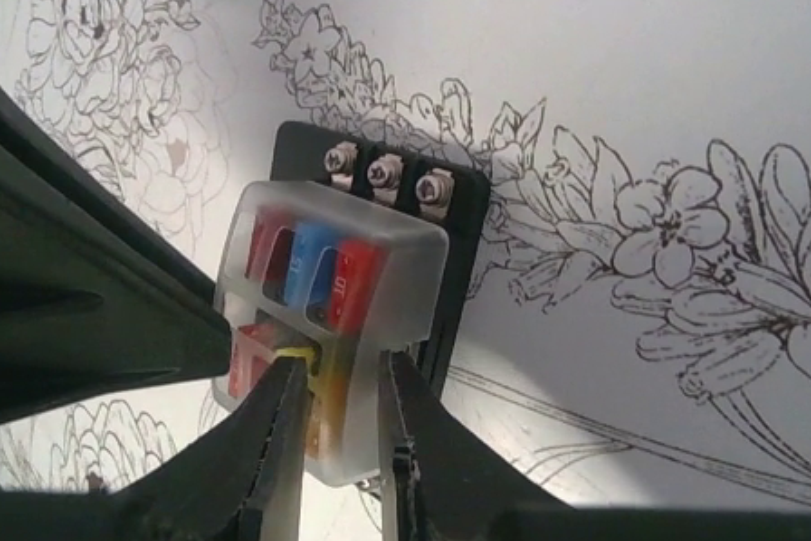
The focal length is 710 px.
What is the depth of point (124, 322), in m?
0.151
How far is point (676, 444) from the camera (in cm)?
13.1
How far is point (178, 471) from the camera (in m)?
0.084
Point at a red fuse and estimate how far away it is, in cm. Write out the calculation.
Location: (359, 261)
Edge pixels: (349, 332), (362, 241)
Size in the image = √((362 - 349)² + (332 - 241)²) = 92 px
True size ≈ 1.9 cm
Depth = focal length × true size / size in the image = 710 × 1.9 / 92 = 14.7 cm
